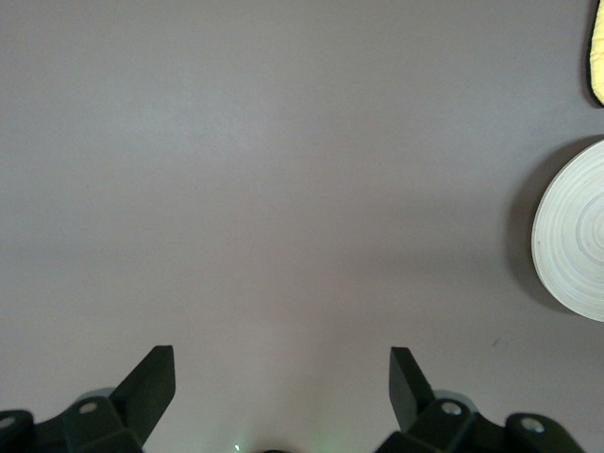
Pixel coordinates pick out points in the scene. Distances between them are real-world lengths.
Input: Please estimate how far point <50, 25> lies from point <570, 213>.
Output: 86.8 centimeters
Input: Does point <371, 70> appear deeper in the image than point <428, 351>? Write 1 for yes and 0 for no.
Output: 0
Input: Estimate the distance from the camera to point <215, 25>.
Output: 55.6 centimeters
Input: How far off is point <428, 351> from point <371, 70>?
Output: 48.6 centimeters
